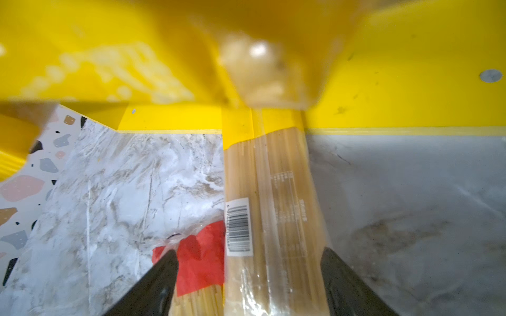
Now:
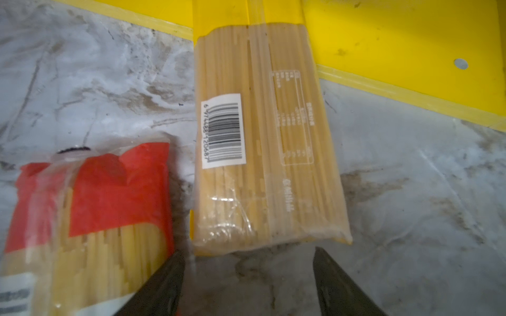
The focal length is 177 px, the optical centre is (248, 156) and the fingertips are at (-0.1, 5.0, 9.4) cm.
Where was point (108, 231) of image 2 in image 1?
[194, 293]
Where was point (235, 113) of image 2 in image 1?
[244, 213]
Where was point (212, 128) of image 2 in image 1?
[231, 226]
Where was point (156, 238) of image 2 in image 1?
[221, 297]
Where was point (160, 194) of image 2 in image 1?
[220, 262]
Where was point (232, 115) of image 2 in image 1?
[242, 215]
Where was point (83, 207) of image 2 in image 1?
[181, 276]
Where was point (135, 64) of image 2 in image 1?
[197, 162]
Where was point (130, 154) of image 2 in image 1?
[201, 234]
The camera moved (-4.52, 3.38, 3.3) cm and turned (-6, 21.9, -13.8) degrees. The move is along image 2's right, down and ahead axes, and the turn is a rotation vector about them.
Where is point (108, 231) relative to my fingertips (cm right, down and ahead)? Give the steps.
Match in image 1: (194, 293)
Lens distortion: small, but non-square pixels can throw off triangulation
Estimated depth: about 8.6 cm
Right of the camera: about -6.8 cm
Down from the camera: about 3.4 cm
Offset = (right, down, depth) - fingertips = (-6.8, 3.4, 8.6) - (-0.1, 5.0, 9.4) = (-6.7, -1.6, -0.8) cm
Would the fingertips close on that exact spot? no
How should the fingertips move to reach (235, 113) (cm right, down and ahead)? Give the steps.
Match in image 1: (244, 213)
Lens distortion: small, but non-square pixels can throw off triangulation
Estimated depth: about 9.8 cm
Right of the camera: about -0.8 cm
Down from the camera: about -2.2 cm
Offset = (right, down, depth) - fingertips = (-0.8, -2.2, 9.8) - (-0.1, 5.0, 9.4) = (-0.7, -7.2, 0.4) cm
Would the fingertips close on that exact spot? no
